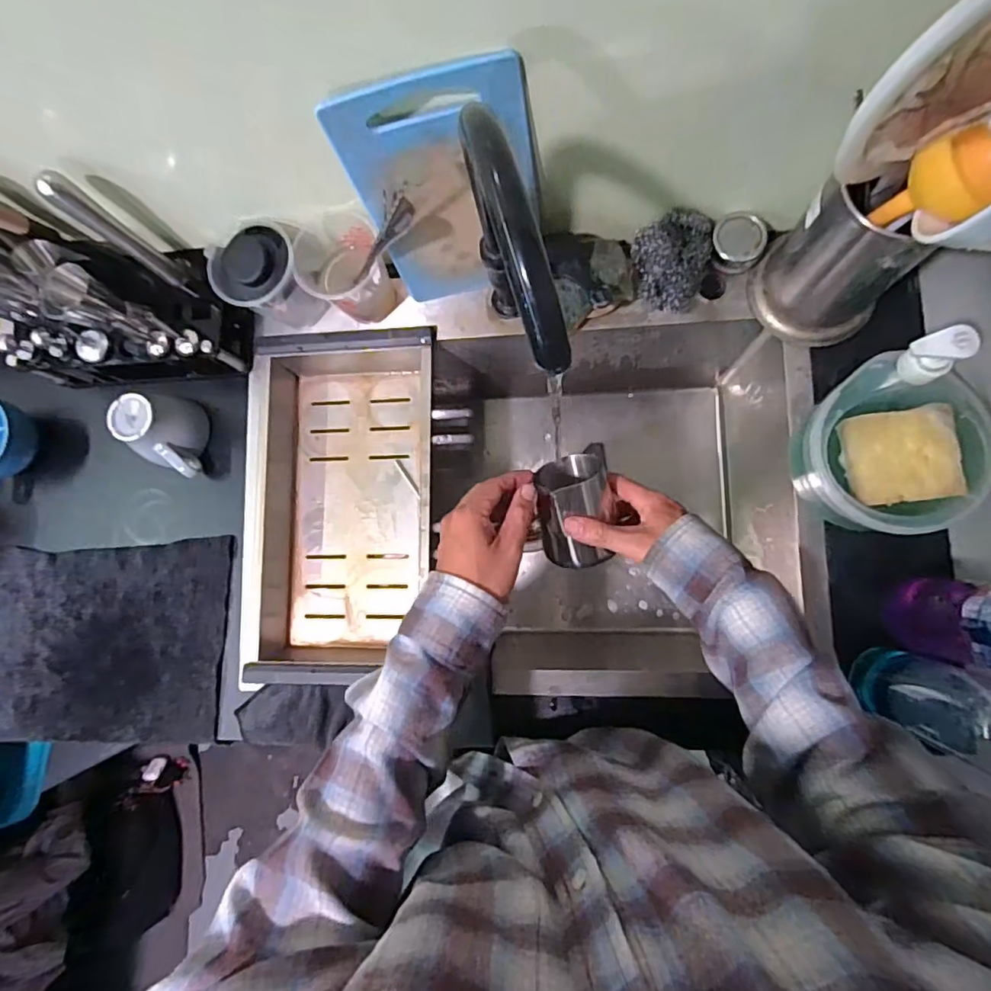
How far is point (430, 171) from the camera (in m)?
0.479
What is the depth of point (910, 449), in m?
0.460
